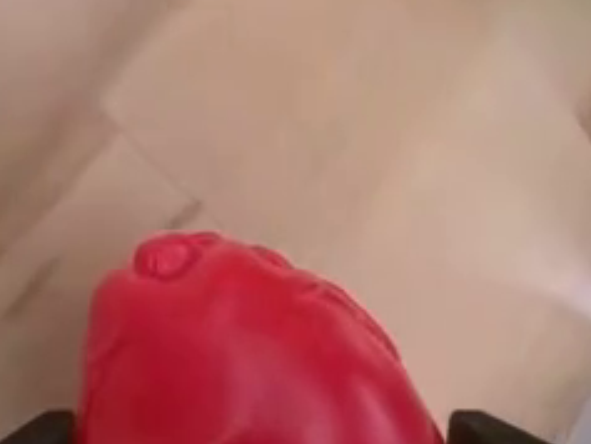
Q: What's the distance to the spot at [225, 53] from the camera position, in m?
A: Around 0.123 meters.
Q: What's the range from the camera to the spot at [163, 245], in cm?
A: Roughly 10.0 centimeters from the viewpoint.
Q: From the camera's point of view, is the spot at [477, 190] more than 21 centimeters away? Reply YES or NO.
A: NO
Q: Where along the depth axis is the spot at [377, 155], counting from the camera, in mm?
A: It's roughly 139 millimeters from the lens.
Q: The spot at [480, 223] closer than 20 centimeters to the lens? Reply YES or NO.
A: YES
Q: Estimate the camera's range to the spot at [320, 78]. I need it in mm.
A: Close to 132 millimeters.
